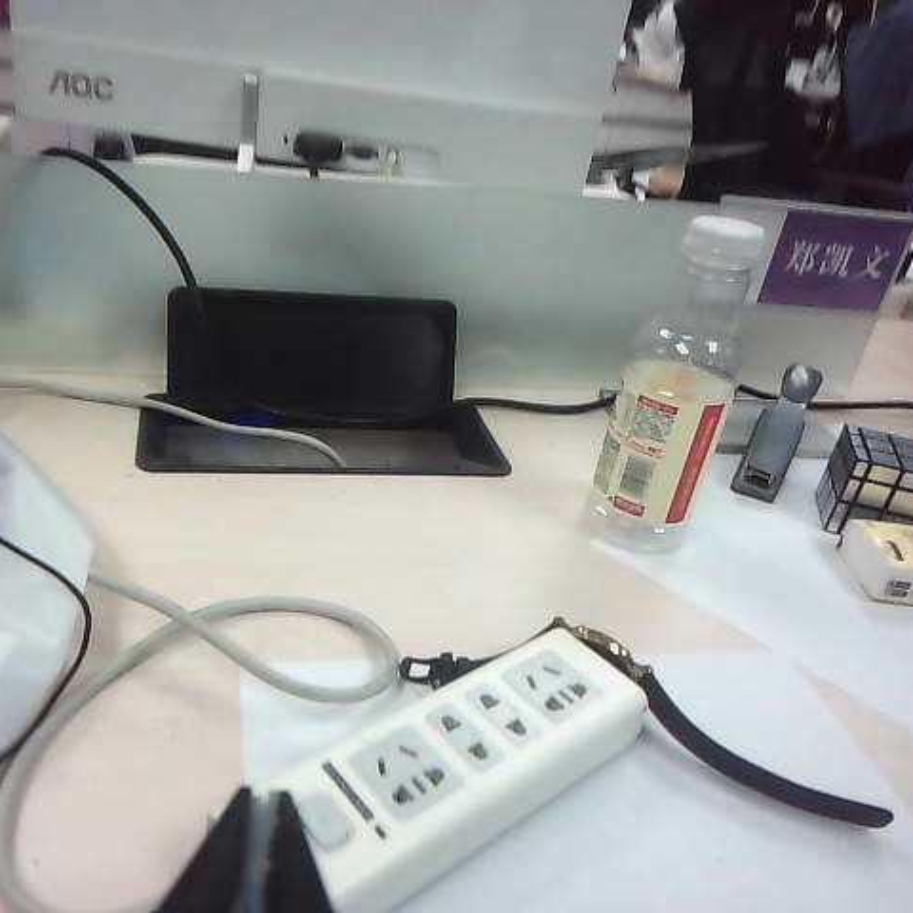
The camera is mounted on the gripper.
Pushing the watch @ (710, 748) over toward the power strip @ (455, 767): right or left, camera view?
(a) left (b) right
a

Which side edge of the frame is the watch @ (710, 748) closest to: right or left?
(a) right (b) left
a

